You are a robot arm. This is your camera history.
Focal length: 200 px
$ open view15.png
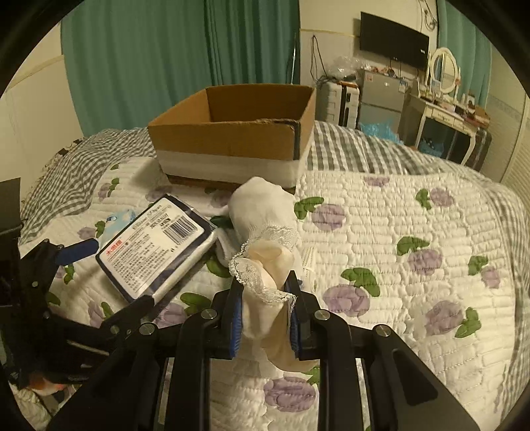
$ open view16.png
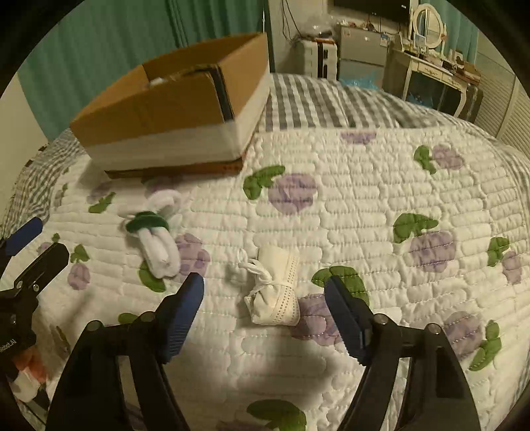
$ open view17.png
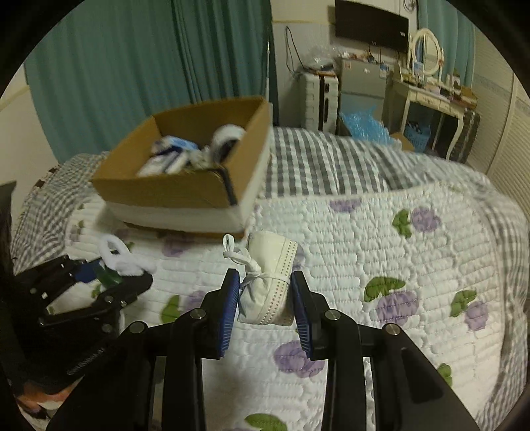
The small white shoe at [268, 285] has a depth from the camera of four inches.
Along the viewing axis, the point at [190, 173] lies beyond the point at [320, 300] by three inches.
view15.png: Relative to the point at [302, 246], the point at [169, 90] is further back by thirty-six inches.
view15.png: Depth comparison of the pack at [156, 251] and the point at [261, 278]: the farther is the pack at [156, 251].
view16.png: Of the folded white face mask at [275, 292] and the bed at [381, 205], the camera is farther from the bed.
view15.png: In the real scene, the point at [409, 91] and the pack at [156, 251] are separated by eighty-six inches, point to point.
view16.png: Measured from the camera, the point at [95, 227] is seven inches away.
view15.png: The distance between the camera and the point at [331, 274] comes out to eight inches.
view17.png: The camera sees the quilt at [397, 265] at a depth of seven inches.
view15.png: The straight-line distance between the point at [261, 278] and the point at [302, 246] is five inches.
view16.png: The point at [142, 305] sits six inches from the camera.
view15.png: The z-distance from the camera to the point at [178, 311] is seven inches.
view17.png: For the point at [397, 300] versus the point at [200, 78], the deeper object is the point at [200, 78].
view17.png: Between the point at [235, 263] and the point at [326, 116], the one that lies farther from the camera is the point at [326, 116].
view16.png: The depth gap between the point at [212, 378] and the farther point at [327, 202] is three inches.
